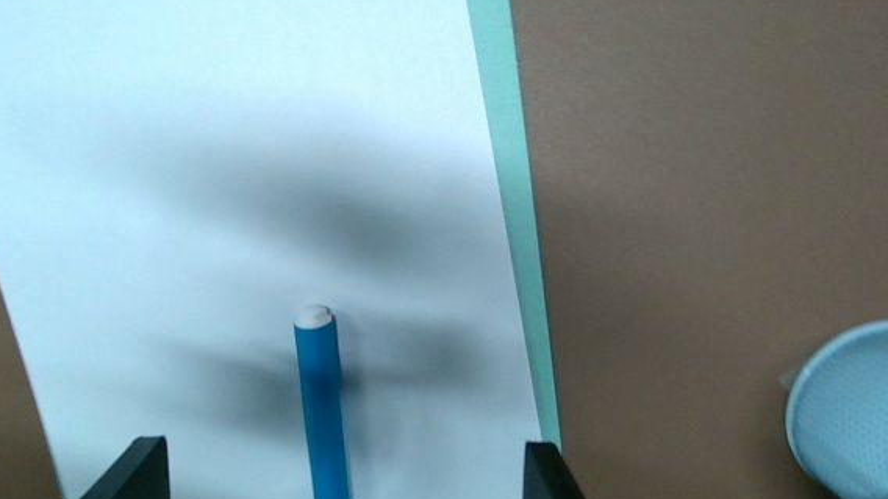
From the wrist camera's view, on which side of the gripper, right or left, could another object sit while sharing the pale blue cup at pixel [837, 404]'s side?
right
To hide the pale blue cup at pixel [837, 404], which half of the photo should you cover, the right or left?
right
